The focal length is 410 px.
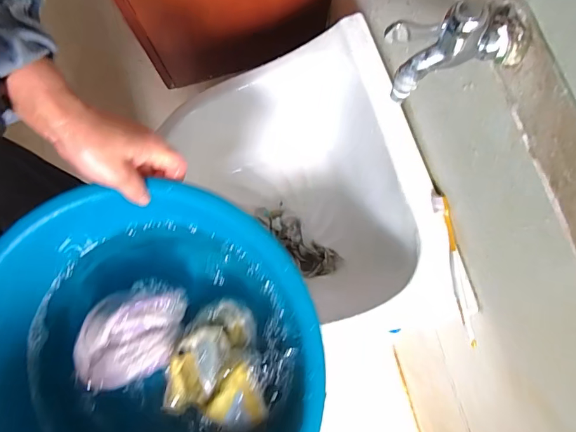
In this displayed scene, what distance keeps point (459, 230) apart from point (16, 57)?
0.470m

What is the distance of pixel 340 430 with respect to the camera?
3.435ft

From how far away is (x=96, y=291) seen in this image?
47.3 centimetres

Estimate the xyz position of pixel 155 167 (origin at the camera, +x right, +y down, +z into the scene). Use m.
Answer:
(-0.129, -0.047, 0.389)

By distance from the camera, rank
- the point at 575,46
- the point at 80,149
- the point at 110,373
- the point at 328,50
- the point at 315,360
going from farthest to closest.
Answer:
the point at 328,50 → the point at 110,373 → the point at 315,360 → the point at 80,149 → the point at 575,46

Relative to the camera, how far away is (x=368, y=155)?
2.453ft

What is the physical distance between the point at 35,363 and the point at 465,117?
52.4cm

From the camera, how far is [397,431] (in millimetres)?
1028

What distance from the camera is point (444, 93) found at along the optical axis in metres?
0.443

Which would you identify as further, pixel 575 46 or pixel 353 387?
pixel 353 387

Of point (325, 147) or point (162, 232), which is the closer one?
point (162, 232)

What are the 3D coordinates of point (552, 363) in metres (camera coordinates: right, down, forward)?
(0.237, 0.132, 0.384)

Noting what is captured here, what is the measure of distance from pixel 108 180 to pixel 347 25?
0.418 m

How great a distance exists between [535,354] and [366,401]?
2.349ft

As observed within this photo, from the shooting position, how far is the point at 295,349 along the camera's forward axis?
40.7 centimetres

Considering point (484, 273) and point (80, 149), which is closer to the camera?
point (80, 149)

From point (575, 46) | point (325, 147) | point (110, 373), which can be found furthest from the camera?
point (325, 147)

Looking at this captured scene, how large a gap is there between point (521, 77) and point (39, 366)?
1.775ft

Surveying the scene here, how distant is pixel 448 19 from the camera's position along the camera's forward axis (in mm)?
289

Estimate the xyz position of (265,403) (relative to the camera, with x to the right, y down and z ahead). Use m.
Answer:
(-0.023, 0.185, 0.403)

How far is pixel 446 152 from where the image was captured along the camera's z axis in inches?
18.74

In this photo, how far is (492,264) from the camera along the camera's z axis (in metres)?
0.445

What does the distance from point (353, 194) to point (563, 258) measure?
1.594 feet
